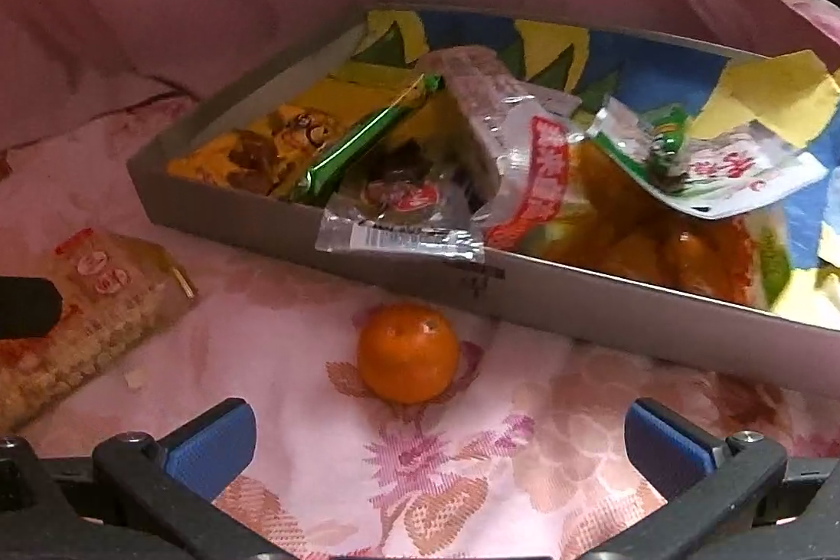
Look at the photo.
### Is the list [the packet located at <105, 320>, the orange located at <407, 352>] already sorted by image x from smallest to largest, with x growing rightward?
Yes

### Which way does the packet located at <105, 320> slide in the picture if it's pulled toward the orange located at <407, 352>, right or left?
Right

